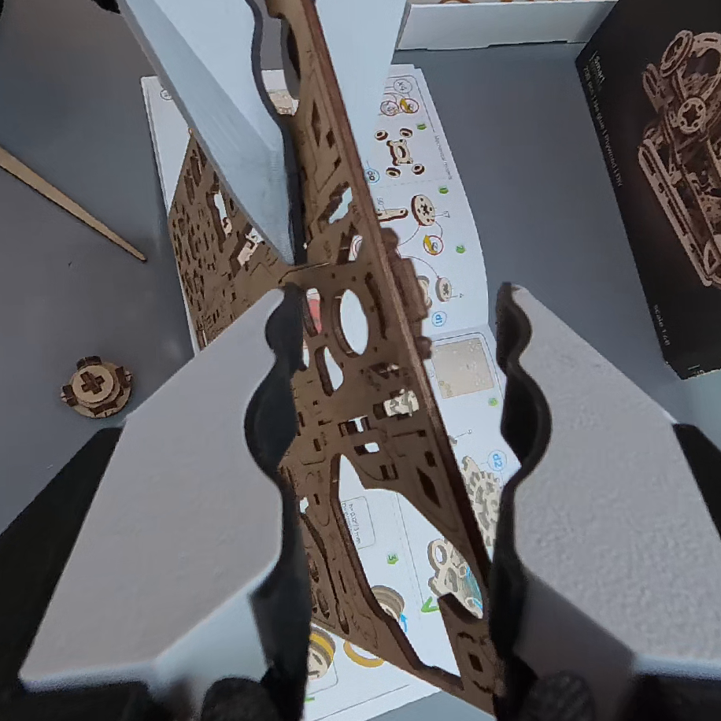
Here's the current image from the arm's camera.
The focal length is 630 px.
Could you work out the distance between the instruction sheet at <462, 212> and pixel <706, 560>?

26.0 cm

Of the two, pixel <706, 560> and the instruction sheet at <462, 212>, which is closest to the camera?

pixel <706, 560>

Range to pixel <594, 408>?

9.4 cm

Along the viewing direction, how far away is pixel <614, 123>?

33.9 cm

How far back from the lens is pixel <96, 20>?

31.5 cm

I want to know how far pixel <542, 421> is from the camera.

9.3 cm

